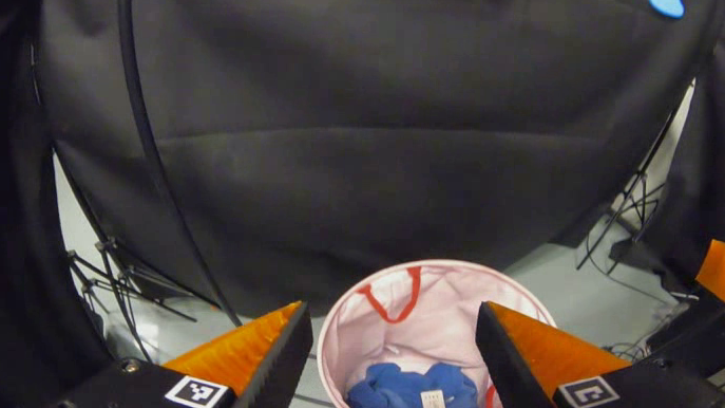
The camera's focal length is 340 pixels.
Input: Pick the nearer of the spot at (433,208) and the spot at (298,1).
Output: the spot at (298,1)
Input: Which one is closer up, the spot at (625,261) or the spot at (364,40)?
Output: the spot at (364,40)
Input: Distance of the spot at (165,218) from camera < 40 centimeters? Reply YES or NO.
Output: NO
